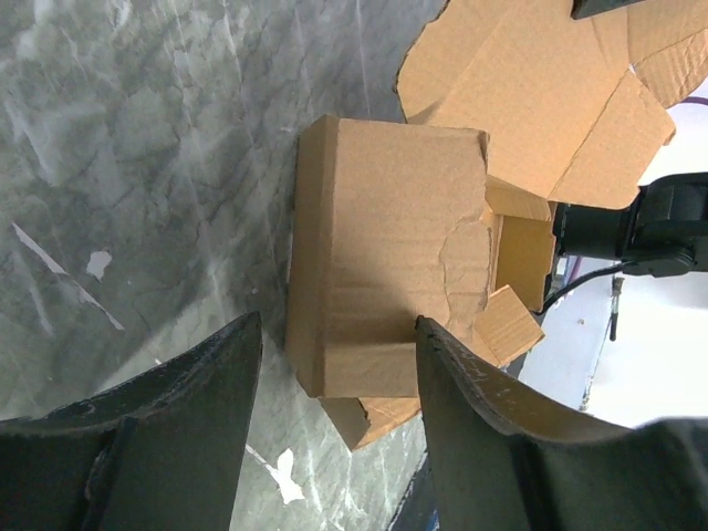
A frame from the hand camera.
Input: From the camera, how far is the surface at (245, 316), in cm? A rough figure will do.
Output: Looks like 14 cm.
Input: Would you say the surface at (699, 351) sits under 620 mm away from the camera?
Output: No
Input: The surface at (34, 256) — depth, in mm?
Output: 123 mm from the camera.
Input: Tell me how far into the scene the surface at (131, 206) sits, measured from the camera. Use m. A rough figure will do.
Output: It's roughly 0.14 m from the lens.
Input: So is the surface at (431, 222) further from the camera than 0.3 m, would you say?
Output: No
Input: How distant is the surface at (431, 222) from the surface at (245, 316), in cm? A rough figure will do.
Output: Best guess: 6 cm.
